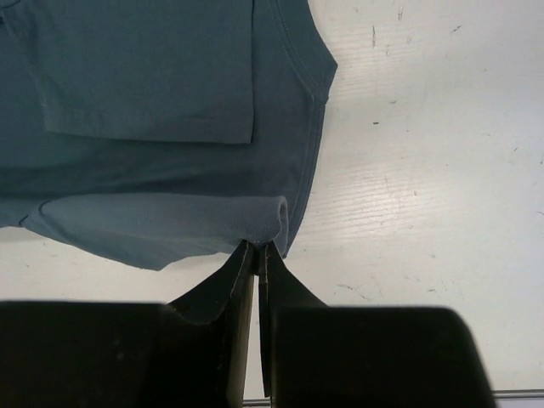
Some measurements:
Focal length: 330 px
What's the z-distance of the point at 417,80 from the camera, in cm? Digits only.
27.6
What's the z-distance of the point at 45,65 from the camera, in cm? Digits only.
29.9
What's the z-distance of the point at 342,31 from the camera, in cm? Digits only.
27.1
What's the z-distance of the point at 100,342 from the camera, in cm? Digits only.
3.0
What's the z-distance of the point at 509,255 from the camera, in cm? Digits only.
31.3
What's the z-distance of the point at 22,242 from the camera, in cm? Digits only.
36.4
